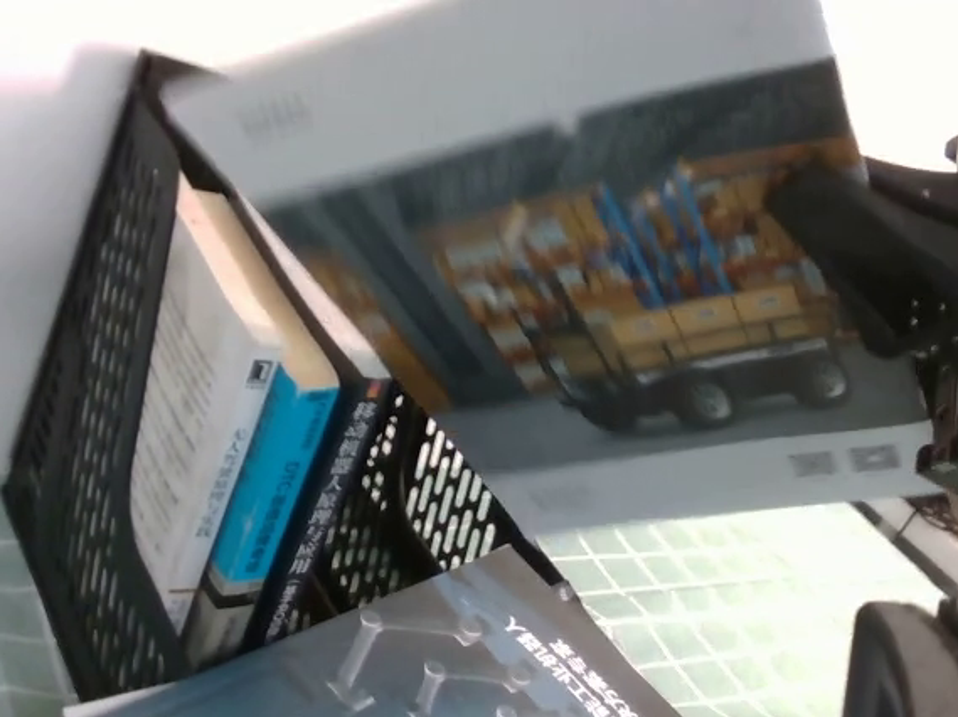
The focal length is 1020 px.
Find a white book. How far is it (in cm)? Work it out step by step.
Location: (214, 361)
Endpoints: (171, 620), (233, 255)
Size in the image = √((233 − 171)² + (620 − 255)²) = 370 px
True size ≈ 16.2 cm
Depth = focal length × true size ÷ size in the image = 1020 × 16.2 ÷ 370 = 44.7 cm
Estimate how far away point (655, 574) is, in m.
0.838
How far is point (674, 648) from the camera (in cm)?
76.8
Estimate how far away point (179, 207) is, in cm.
46.2
